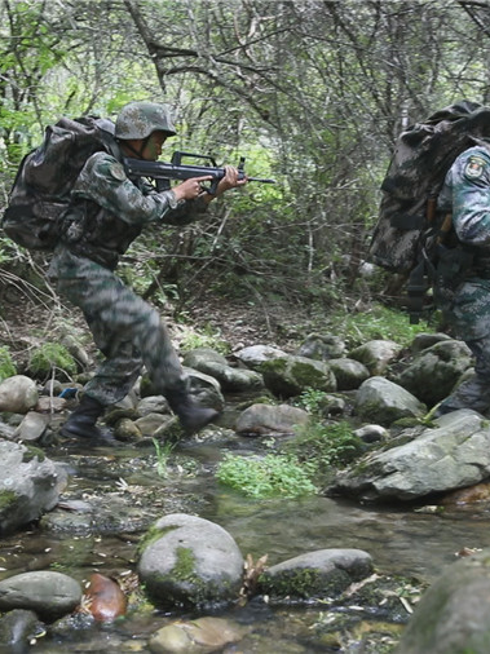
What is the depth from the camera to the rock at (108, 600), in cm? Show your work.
Edge pixels: (103, 574), (103, 622)
Physical size parallel to the image plane ≈ 17.3 cm
Size in the image = 622 − 574 = 48 px
Focal length ≈ 840 px
Distance = focal length × physical size / size in the image = 840 × 17.3 / 48 = 302.8 cm
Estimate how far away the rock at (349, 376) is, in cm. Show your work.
Edge pixels: (331, 370), (368, 370)
Physical size parallel to the image plane ≈ 32.3 cm
Size in the image = 368 − 331 = 37 px
Distance = focal length × physical size / size in the image = 840 × 32.3 / 37 = 733.3 cm
